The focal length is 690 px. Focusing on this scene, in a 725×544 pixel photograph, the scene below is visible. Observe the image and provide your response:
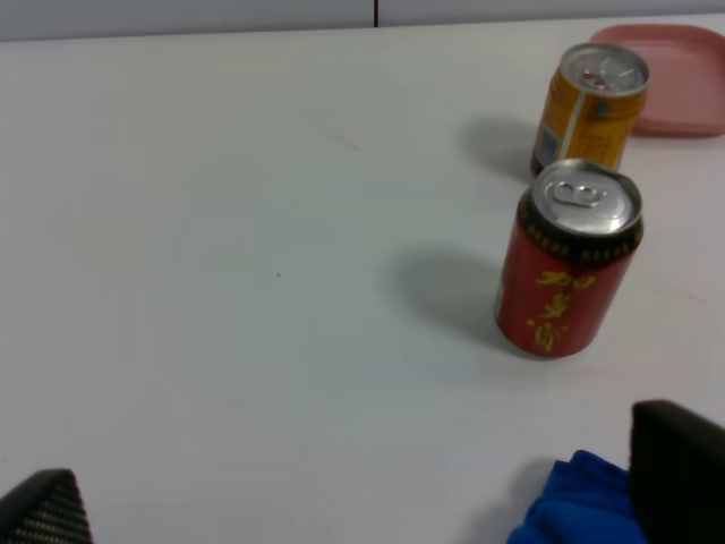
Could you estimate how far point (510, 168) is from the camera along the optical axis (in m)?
0.56

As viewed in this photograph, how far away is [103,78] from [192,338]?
327mm

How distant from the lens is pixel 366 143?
58.9 centimetres

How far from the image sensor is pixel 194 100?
2.073ft

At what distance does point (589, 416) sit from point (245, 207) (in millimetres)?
292

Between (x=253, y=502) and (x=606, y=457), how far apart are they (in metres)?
0.20

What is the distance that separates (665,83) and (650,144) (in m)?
0.09

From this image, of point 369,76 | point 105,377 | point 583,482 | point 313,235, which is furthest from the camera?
point 369,76

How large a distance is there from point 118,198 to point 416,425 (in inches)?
11.84

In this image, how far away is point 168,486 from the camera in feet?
1.28

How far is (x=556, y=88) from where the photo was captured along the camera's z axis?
484mm

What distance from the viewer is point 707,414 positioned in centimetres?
41.5

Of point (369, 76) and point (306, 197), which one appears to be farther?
point (369, 76)

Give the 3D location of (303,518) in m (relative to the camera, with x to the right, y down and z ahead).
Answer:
(-0.032, 0.136, 0.378)

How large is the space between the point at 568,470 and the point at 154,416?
24.2cm

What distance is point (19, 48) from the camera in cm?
69.4

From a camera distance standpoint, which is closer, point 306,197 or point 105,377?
point 105,377

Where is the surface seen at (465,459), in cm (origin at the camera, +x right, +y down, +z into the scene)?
(6.0, 11.0, 39.8)

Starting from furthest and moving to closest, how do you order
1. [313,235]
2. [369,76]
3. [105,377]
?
[369,76], [313,235], [105,377]

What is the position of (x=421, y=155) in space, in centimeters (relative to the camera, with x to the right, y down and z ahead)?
(5.1, -9.4, 57.6)

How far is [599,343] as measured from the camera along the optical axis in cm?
45.0

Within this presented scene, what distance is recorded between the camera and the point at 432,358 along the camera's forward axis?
0.44m

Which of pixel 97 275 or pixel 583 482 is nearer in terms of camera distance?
pixel 583 482
